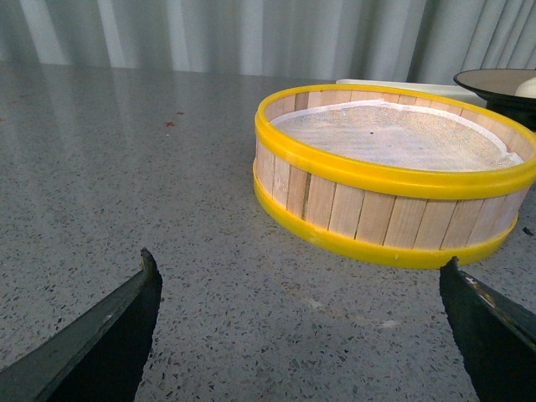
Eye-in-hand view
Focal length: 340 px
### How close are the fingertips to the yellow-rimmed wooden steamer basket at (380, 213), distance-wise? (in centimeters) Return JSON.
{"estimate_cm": 11}

